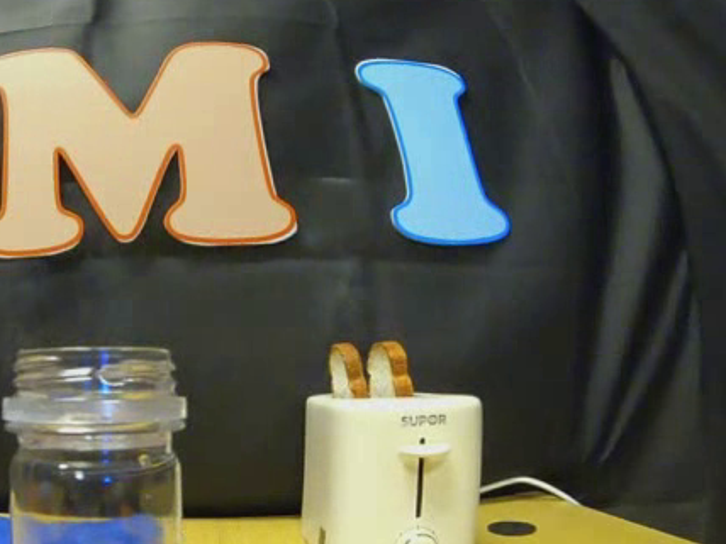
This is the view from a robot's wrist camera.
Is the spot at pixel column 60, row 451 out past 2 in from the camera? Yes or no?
yes
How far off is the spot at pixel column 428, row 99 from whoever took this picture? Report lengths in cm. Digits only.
70.8
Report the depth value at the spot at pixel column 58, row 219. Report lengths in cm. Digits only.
51.9
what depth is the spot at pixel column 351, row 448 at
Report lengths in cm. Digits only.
38.7
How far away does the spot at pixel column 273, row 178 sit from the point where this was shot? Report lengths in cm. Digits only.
61.3
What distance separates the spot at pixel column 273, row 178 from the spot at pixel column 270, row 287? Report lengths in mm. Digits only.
143
